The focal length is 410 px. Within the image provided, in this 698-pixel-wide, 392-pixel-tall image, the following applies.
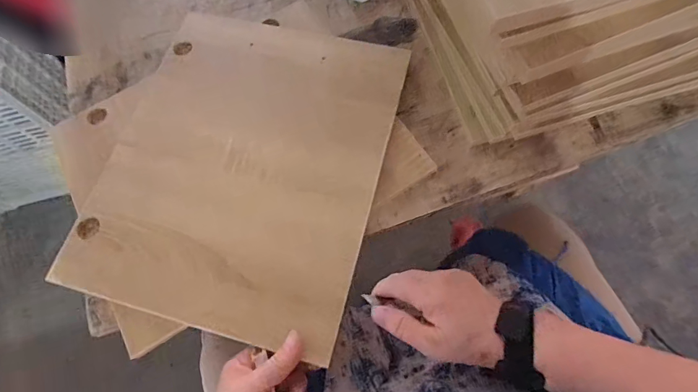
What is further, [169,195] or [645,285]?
[645,285]

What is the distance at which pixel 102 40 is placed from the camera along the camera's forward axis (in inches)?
22.40

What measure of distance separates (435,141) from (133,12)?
48.2cm

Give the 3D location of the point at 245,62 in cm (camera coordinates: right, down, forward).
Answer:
(-13.0, -16.8, 50.2)

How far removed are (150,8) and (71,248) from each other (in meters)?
0.361

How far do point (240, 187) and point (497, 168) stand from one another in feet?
0.956

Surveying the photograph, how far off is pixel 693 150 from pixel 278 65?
1.693 metres

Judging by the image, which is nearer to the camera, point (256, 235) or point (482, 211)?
point (256, 235)

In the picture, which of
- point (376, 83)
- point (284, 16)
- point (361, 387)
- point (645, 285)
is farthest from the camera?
point (645, 285)

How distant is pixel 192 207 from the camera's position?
450 millimetres

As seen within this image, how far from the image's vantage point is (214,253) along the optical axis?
43.0cm

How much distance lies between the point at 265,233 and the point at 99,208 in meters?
0.200

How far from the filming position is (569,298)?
1.461 feet

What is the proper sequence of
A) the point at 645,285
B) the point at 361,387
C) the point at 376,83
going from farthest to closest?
the point at 645,285
the point at 376,83
the point at 361,387

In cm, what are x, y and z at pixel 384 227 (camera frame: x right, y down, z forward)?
(3.9, 3.4, 45.6)

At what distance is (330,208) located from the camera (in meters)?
0.441

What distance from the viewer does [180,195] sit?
45.6cm

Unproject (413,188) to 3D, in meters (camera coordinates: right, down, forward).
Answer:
(0.073, -0.009, 0.466)

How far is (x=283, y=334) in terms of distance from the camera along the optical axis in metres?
0.399

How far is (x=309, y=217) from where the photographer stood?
0.438 meters

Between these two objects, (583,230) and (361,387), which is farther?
(583,230)

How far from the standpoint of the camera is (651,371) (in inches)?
11.70

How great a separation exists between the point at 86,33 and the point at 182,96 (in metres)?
0.227
